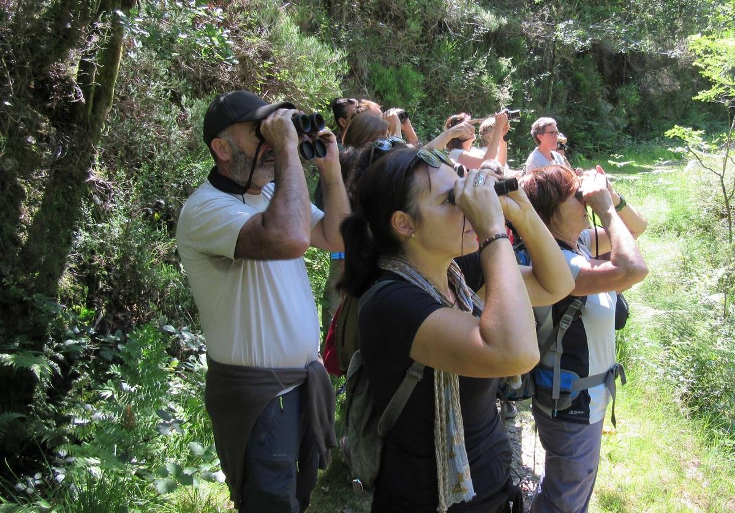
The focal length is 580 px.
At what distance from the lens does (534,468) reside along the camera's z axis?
3.33 meters

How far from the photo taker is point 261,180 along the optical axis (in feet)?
7.29

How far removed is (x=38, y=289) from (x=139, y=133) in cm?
165

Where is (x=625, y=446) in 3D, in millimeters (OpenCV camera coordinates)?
(1677, 1238, 3754)

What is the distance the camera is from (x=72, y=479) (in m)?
2.88

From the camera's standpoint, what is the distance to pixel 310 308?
2.25 m

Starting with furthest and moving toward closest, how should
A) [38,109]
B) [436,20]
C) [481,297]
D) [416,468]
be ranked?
1. [436,20]
2. [38,109]
3. [481,297]
4. [416,468]

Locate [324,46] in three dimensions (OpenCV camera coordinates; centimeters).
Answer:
(-55, -273, 748)

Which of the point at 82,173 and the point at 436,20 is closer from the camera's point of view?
the point at 82,173

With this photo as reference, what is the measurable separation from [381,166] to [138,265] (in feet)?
11.0

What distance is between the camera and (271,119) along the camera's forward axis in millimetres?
2076

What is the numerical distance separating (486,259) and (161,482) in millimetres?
1870

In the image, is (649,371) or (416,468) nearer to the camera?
(416,468)

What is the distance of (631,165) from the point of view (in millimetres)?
14641

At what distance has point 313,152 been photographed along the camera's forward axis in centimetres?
238

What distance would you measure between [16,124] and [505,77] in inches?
413

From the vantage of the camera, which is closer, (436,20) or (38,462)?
(38,462)

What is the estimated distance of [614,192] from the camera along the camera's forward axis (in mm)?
2648

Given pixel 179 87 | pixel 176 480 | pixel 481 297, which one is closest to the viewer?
pixel 481 297

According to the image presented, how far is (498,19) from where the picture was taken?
13242 millimetres

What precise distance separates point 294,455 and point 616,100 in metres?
19.1

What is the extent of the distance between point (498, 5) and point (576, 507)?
48.0ft

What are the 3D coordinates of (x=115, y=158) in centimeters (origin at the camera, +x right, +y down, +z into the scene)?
(-215, -83, 491)
